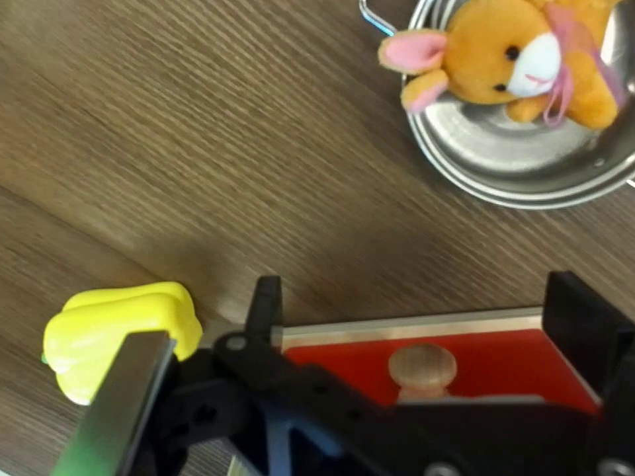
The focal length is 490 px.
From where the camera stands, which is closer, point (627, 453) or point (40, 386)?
point (627, 453)

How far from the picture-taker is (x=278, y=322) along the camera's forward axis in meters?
0.137

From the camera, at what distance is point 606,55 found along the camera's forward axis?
18.2 centimetres

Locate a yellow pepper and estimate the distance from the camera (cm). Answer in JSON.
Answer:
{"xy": [98, 323], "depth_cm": 20.7}

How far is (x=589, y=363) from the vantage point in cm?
13.2

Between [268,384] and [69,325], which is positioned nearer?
[268,384]

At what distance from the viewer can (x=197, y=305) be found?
0.803ft

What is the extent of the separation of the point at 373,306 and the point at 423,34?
12.5 cm

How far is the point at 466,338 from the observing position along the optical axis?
21.7 cm

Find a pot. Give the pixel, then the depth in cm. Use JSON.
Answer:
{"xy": [526, 184], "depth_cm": 19.7}

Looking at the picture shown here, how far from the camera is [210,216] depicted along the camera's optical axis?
0.229 meters

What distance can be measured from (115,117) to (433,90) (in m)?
0.140

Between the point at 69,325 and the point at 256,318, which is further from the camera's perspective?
the point at 69,325

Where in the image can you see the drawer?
(499, 359)

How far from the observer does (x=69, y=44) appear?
0.691ft

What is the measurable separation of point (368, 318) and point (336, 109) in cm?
10.1

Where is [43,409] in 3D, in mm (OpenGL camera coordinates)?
(-153, -96, -278)

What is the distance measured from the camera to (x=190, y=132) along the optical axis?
21.7 cm

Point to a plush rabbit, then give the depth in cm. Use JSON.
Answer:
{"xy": [491, 53], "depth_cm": 15.6}

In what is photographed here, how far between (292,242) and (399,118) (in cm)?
7.4

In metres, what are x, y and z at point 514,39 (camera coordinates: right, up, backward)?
(0.062, 0.063, -0.152)
